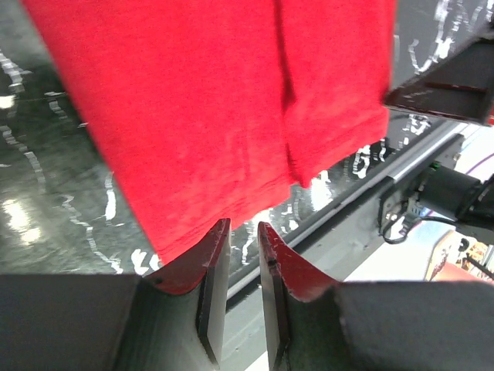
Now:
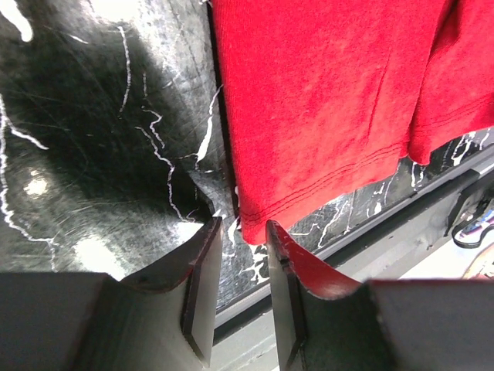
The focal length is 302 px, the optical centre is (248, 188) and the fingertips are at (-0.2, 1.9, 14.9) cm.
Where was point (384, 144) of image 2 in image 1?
[268, 178]
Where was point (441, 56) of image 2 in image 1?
[293, 110]
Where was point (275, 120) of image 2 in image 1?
[159, 183]
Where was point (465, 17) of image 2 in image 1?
[297, 87]
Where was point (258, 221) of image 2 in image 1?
[168, 253]
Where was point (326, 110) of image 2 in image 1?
[202, 167]
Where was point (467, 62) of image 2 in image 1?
[323, 107]
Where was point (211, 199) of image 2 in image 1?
[128, 242]
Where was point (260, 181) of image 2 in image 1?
[160, 225]
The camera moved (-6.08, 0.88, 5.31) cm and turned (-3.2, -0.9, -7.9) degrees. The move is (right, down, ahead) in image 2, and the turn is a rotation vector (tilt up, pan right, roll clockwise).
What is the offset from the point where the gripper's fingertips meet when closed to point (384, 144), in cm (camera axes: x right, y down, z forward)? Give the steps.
Match in image 1: (268, 178)
Lens distortion: small
With the camera's turn undone = (268, 178) rotated by (3.2, 0.9, 7.9) degrees = (275, 164)
Disparity in x = 275 − 384 = -109 px
Pixels from centre = 275 − 248 = 27 px
Depth = (focal length × move right − pixels from centre × move ahead) ÷ disparity = (302 × (-6.08) − 27 × 5.31) ÷ (-109) = (-1836.16 − 143.37) ÷ (-109) = -1979.53 ÷ (-109) = 18.2 cm
Right of the camera = (x − centre x) × depth ÷ focal length = (384 − 248) × 18.2 ÷ 302 = 8.2 cm
Down from the camera = (y − centre y) × depth ÷ focal length = (144 − 188) × 18.2 ÷ 302 = -2.7 cm
From the fingertips = (right, down, depth) − fingertips = (8.2, -2.7, 18.2) − (-0.2, 1.9, 14.9) = (8.4, -4.6, 3.3) cm
If I closed now, would that point be between the fingertips? no
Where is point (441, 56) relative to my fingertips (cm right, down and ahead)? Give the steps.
Match in image 1: (293, 110)
Lens distortion: small
With the camera's turn undone = (293, 110) rotated by (3.2, 0.9, 7.9) degrees = (310, 99)
Disparity in x = 310 − 441 = -131 px
Pixels from centre = 310 − 248 = 62 px
Depth = (focal length × move right − pixels from centre × move ahead) ÷ disparity = (302 × (-6.08) − 62 × 5.31) ÷ (-131) = (-1836.16 − 329.22) ÷ (-131) = -2165.38 ÷ (-131) = 16.5 cm
Right of the camera ≈ 10.7 cm
Down from the camera ≈ -7.4 cm
From the fingertips = (right, down, depth) − fingertips = (10.7, -7.4, 16.5) − (-0.2, 1.9, 14.9) = (10.9, -9.3, 1.6) cm
If I closed now, would that point be between the fingertips? no
